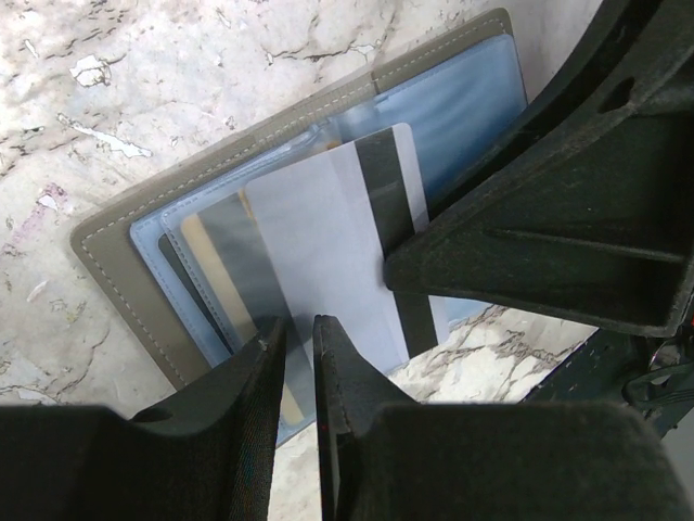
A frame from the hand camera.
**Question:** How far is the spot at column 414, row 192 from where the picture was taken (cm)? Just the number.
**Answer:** 15.6

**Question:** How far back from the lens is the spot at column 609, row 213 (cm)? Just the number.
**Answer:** 13.2

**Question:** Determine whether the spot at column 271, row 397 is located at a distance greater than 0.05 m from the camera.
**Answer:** yes

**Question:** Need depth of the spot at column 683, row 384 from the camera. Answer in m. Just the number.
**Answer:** 0.311

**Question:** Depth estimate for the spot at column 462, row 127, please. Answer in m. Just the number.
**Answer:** 0.165

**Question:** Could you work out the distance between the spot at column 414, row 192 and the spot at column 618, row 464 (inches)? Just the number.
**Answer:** 5.1

